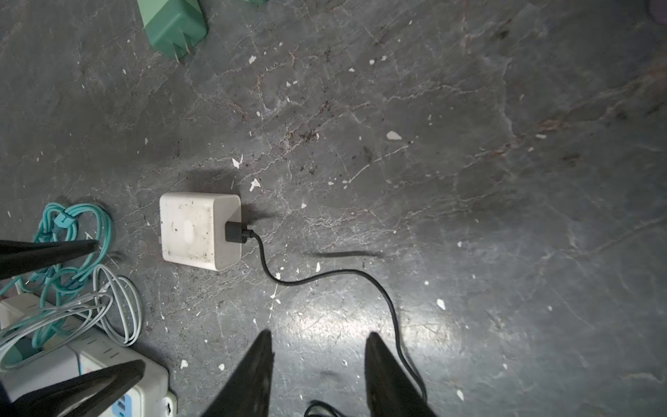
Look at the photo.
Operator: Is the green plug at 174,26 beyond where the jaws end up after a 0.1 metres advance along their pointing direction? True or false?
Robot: True
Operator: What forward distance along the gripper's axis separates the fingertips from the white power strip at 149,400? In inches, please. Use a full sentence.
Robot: The axial distance from the jaws to the white power strip at 149,400 is 2.6 inches.
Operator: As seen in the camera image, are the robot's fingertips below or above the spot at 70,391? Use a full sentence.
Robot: In the camera image, the robot's fingertips are above the spot at 70,391.
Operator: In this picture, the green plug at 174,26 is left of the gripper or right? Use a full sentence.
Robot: To line up with the green plug at 174,26, the gripper must shift left.
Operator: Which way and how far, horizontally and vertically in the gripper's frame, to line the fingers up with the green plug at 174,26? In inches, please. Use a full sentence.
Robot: Aligning the claw with the green plug at 174,26 in the gripper's frame takes 4.2 inches left and 4.8 inches up.
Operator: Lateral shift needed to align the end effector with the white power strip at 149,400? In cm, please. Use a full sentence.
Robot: I need to move sideways to line up with the white power strip at 149,400, and the move is 16.9 centimetres left.
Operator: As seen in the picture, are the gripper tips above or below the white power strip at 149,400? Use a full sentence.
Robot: In the picture, the gripper tips are above the white power strip at 149,400.
